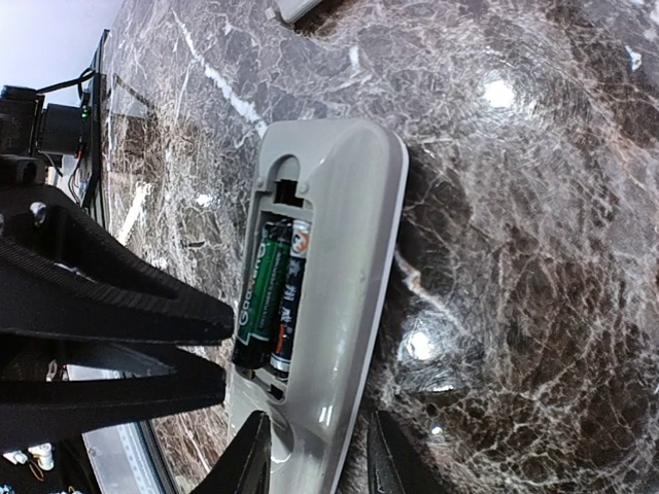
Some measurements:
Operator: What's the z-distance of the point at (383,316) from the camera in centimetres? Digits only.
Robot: 9.6
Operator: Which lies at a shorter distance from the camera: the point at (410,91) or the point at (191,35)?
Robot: point at (410,91)
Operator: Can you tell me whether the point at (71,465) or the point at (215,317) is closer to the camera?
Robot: point at (215,317)
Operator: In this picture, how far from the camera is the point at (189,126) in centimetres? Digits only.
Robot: 17.5
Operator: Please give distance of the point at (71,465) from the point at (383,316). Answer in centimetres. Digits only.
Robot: 99.9
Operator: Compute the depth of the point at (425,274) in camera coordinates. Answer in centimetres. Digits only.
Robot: 8.8
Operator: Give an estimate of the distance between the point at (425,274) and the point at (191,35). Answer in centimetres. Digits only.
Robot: 20.3
